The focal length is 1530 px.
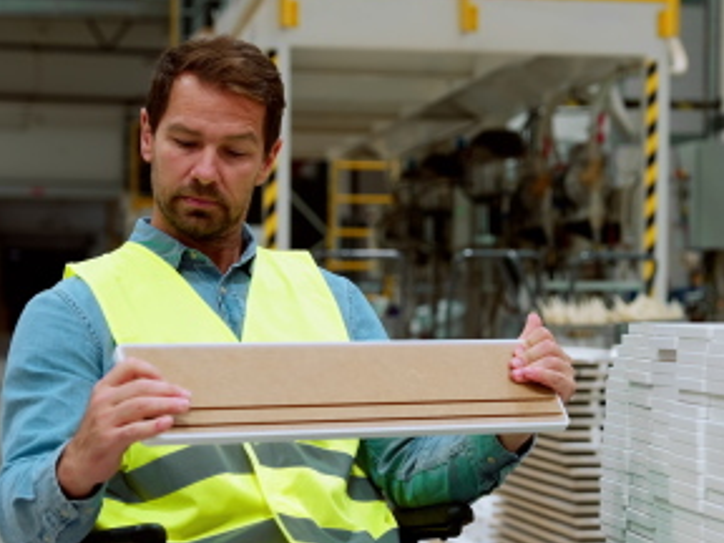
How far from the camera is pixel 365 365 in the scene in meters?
2.21

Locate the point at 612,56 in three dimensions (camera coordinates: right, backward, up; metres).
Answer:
(1.29, -7.87, 1.11)

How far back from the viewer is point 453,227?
12.0 metres

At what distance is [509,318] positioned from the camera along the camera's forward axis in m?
9.95

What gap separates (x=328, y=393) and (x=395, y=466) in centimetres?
47

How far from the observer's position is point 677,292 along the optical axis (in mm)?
12616

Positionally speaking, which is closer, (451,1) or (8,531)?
(8,531)

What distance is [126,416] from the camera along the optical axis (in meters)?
1.99

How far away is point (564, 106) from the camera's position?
10064 millimetres

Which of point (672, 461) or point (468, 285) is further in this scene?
point (468, 285)

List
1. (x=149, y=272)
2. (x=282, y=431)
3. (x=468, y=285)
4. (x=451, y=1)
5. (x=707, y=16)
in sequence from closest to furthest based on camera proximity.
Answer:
(x=282, y=431) → (x=149, y=272) → (x=451, y=1) → (x=468, y=285) → (x=707, y=16)

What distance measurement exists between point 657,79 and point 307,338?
571 centimetres

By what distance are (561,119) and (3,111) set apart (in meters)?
16.9

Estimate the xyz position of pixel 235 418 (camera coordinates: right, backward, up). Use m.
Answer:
(-0.17, -2.06, -0.20)

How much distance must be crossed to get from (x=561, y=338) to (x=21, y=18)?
64.0ft

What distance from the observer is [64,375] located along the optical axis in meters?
2.34

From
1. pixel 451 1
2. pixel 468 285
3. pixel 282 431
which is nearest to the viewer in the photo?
pixel 282 431

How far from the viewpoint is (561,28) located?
25.2ft

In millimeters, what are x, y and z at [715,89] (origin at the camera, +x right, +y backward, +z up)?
(3261, -14021, 1689)

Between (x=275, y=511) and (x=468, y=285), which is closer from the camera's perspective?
(x=275, y=511)

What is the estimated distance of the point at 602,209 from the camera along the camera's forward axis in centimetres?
979

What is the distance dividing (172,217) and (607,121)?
23.3 feet

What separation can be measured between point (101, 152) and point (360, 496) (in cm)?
2333
